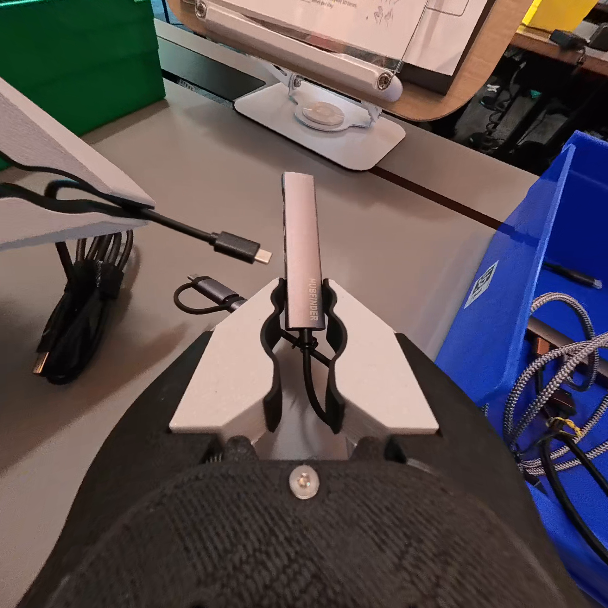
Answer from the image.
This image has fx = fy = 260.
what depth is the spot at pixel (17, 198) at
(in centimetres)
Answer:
It's about 9.4 cm away.
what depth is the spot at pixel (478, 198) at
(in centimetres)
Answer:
It's about 33.3 cm away.
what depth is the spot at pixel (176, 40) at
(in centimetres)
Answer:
It's about 46.3 cm away.
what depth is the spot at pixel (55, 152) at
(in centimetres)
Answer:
It's about 9.5 cm away.
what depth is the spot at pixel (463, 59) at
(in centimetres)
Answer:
It's about 20.8 cm away.
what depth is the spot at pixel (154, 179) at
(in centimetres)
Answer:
It's about 27.0 cm away.
